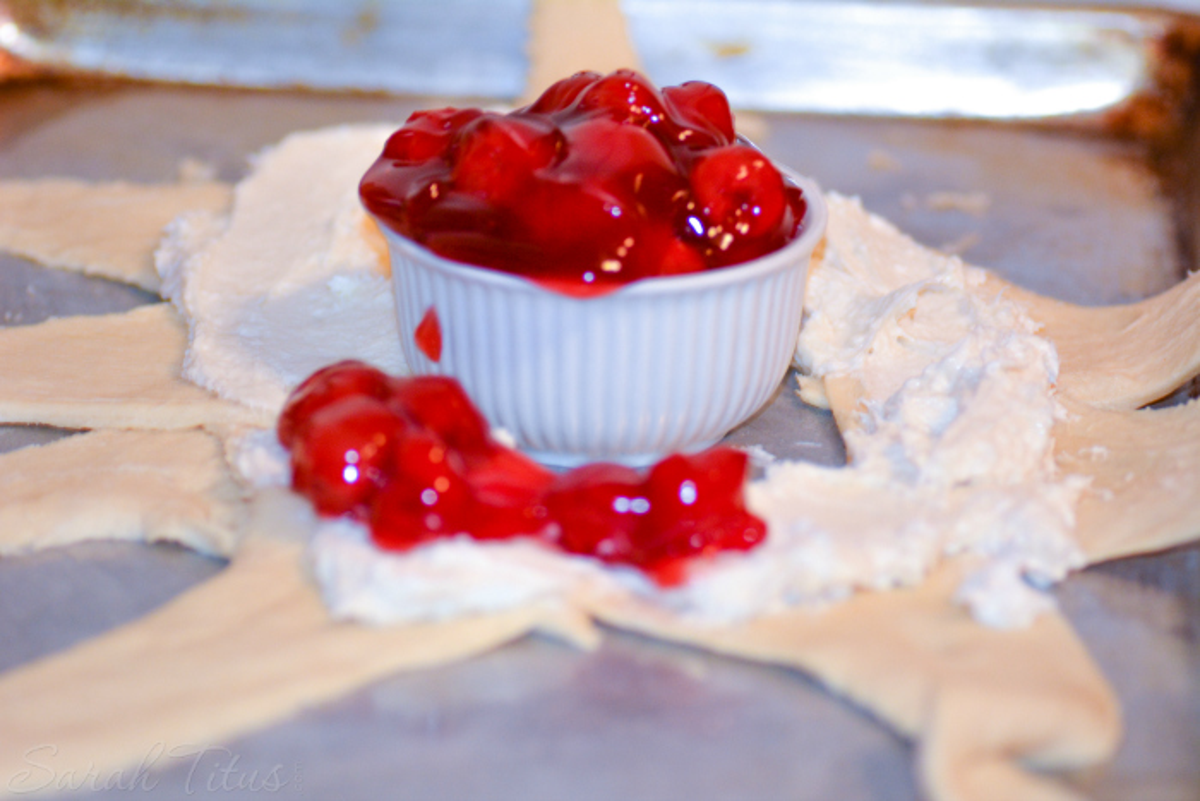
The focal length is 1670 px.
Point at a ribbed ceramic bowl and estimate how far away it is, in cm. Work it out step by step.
Location: (611, 347)
Edges: (405, 354), (792, 343)
Apparent span = √((792 − 405)² + (354 − 343)²) = 387 px
Real span ≈ 7.7 cm
Distance = focal length × real span / apparent span = 1670 × 7.7 / 387 = 33.2 cm
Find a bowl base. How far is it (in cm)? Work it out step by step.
Location: (612, 458)
Edges: (523, 453), (719, 441)
Apparent span = √((719 − 523)² + (453 − 441)²) = 196 px
Real span ≈ 4.1 cm
Distance = focal length × real span / apparent span = 1670 × 4.1 / 196 = 34.9 cm
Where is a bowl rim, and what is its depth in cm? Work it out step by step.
Location: (642, 285)
Edges: (395, 275), (816, 244)
Apparent span = √((816 − 395)² + (275 − 244)²) = 422 px
Real span ≈ 8.3 cm
Distance = focal length × real span / apparent span = 1670 × 8.3 / 422 = 32.8 cm
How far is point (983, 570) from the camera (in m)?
0.315
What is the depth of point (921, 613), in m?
0.309
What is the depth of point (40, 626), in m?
0.313
